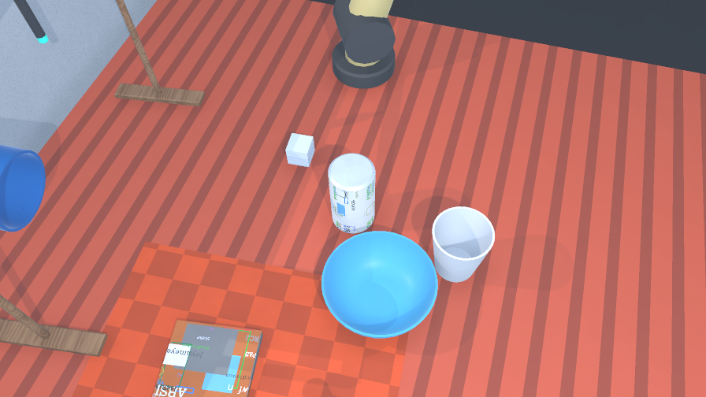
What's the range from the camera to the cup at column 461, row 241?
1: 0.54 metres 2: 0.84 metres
2
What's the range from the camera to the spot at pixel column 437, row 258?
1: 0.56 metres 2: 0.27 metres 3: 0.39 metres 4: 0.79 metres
4
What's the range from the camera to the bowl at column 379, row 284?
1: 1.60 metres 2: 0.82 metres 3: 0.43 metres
2
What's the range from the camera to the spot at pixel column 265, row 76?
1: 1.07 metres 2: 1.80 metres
1
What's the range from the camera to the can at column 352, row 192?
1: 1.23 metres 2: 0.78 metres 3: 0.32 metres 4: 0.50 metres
2
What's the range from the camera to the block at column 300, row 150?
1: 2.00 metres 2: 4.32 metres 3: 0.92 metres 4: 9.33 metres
3
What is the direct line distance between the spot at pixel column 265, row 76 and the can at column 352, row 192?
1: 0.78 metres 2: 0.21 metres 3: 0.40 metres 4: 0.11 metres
3
